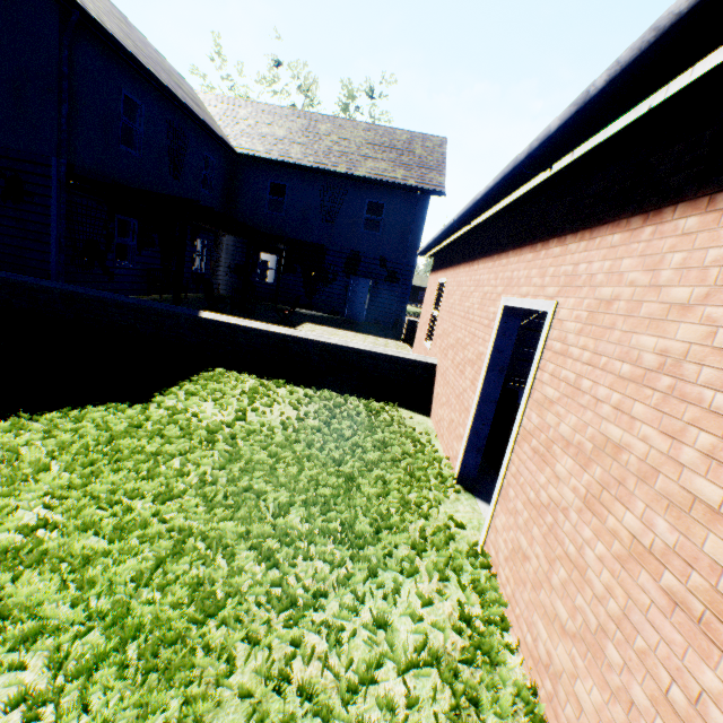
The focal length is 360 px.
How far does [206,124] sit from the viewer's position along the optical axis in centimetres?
1430

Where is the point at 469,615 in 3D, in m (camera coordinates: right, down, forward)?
(0.71, 1.67, 2.38)

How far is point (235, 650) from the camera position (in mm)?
1945

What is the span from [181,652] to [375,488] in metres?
2.08

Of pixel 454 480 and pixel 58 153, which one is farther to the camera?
pixel 58 153

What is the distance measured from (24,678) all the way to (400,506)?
106 inches

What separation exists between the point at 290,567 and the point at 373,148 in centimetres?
2174

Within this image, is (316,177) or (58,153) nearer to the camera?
(58,153)

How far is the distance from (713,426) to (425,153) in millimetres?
22397

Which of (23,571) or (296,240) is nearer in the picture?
(23,571)

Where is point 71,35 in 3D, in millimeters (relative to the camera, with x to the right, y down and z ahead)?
(-6964, -7832, 8688)

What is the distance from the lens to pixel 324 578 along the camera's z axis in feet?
8.11

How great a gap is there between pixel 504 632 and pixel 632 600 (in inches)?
47.9

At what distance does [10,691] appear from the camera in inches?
62.9

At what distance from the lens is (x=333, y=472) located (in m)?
3.77

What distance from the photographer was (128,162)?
443 inches

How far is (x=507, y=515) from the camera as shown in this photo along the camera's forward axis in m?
2.84

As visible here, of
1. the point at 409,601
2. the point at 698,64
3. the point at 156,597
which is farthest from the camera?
the point at 409,601

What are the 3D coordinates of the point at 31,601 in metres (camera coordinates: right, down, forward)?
(-1.78, 1.29, 1.94)

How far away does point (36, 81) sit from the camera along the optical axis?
8.61 metres

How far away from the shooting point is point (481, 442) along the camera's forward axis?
4.21m

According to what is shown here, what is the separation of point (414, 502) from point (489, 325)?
2145 mm

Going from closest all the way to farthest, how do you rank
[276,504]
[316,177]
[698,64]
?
[698,64] < [276,504] < [316,177]
